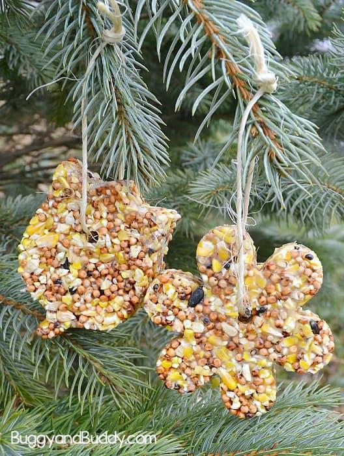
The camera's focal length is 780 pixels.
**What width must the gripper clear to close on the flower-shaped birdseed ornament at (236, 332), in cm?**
8.2 centimetres.

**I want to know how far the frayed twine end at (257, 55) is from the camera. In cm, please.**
32.6 centimetres.

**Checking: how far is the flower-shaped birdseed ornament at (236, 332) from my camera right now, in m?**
0.378 metres.

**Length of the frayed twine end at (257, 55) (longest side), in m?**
0.035 metres.

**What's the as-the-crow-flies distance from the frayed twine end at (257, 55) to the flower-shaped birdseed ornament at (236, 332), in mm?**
134 millimetres.

